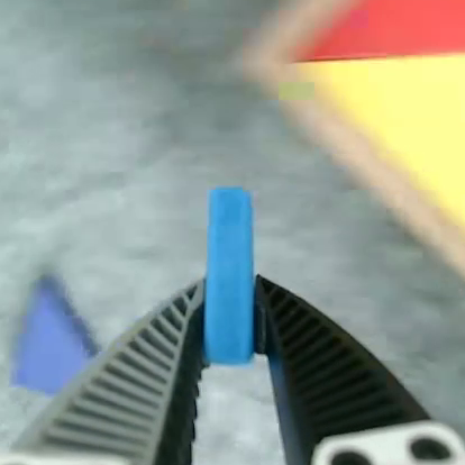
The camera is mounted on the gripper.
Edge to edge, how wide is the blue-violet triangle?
1.2 inches.
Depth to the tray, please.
6.3 inches.
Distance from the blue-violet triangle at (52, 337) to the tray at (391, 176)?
5.9 inches.
